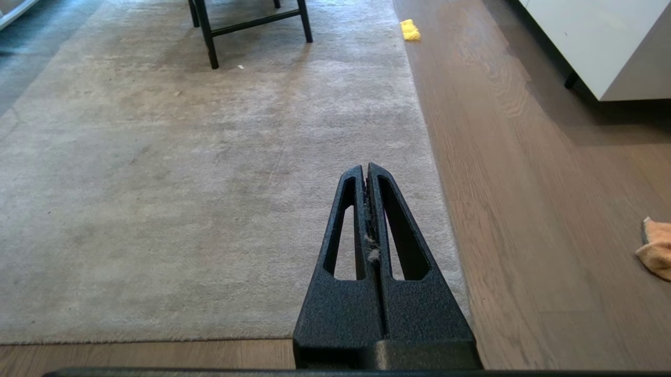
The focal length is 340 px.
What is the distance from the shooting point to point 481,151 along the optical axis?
1.01m

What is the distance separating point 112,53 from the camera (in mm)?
1397

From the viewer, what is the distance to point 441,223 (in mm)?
850

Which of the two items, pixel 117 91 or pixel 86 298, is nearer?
pixel 86 298

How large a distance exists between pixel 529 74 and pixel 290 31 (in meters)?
0.97

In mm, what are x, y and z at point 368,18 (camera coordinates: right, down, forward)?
(142, -777, 1517)

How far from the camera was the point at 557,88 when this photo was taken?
118.1cm

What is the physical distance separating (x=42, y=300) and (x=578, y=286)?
1.20 m

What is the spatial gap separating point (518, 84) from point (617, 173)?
44.3 cm

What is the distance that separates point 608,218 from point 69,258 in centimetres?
134.0

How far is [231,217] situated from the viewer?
34.68 inches

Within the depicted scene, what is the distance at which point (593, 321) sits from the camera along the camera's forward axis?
2.298ft

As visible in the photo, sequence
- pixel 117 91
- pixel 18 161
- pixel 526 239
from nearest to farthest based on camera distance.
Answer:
1. pixel 526 239
2. pixel 18 161
3. pixel 117 91

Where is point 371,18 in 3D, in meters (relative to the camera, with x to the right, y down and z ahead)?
(0.156, -0.777, 1.517)

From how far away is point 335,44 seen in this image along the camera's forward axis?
1.39 m

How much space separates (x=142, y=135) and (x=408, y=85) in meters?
0.90

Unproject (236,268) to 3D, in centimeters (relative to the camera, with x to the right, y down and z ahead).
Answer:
(-23.3, 17.6, 79.5)

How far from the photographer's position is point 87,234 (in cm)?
86.4

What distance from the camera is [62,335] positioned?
71.7cm

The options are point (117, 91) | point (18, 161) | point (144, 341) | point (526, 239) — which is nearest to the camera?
point (144, 341)

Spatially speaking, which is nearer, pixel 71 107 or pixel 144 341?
pixel 144 341

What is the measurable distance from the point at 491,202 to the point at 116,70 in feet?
4.67

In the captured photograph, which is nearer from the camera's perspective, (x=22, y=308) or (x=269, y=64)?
(x=22, y=308)
